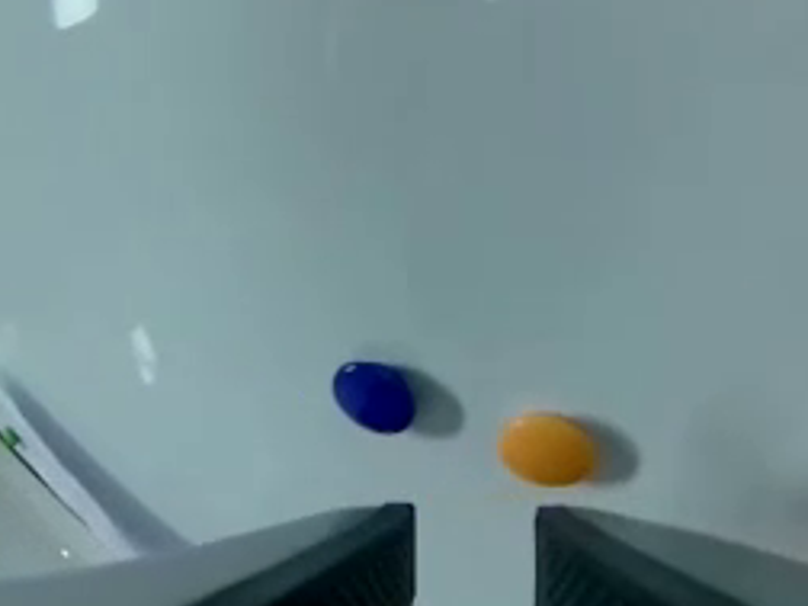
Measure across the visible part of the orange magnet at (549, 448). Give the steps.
True size ~ 3.2 cm
Opposite edges: (498, 448), (601, 448)
Size in pixels = 601 - 498 = 103 px
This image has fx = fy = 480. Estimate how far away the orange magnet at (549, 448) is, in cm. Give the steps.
Depth = focal length * true size / size in pixels = 480 * 3.2 / 103 = 14.9 cm
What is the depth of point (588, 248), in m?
0.11
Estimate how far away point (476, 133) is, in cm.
10.6
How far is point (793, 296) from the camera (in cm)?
10.1
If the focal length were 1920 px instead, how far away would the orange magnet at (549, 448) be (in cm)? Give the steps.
Depth = focal length * true size / size in pixels = 1920 * 3.2 / 103 = 59.7 cm
